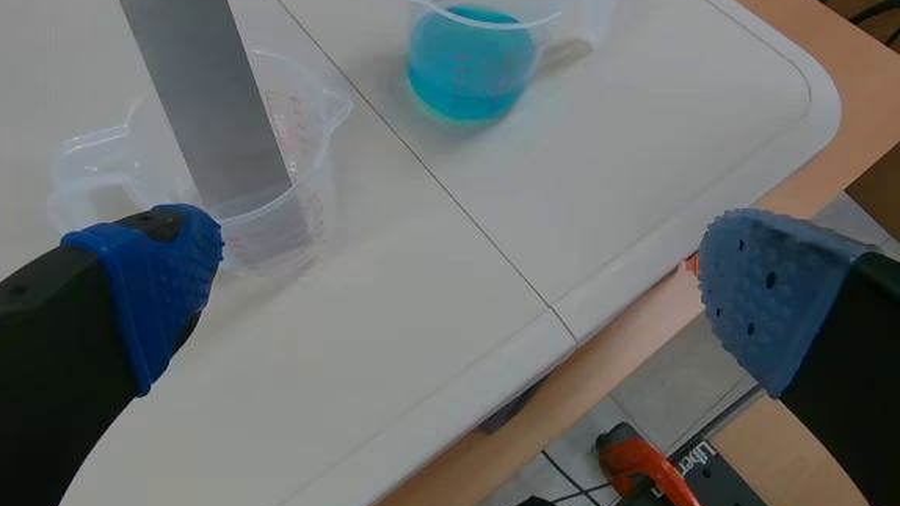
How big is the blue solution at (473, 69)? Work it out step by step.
True span ~ 7.0 cm
Edges: (410, 59), (527, 79)
Span in pixels = sqrt((527 - 410)**2 + (79 - 59)**2) = 119 px
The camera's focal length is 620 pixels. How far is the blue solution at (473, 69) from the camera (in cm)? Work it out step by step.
Depth = focal length * true span / span in pixels = 620 * 7.0 / 119 = 36.5 cm
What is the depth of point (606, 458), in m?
0.528
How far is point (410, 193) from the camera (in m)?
0.356
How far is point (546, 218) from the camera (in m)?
0.350
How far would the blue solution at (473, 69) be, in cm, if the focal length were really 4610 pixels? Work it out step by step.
Depth = focal length * true span / span in pixels = 4610 * 7.0 / 119 = 271.2 cm
